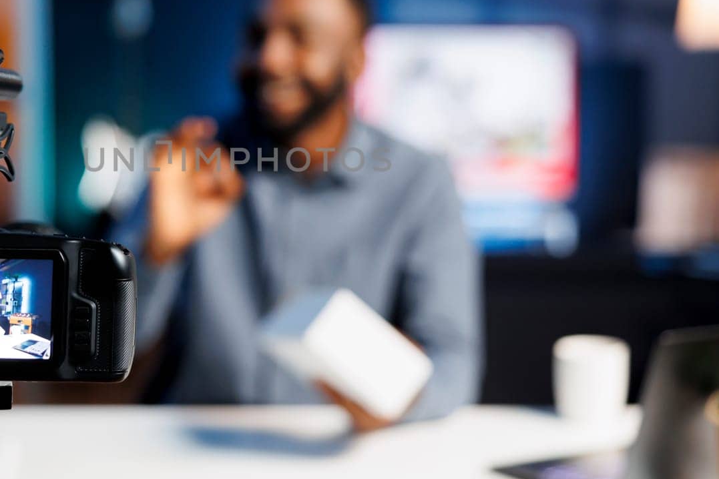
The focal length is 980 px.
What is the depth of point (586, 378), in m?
1.43
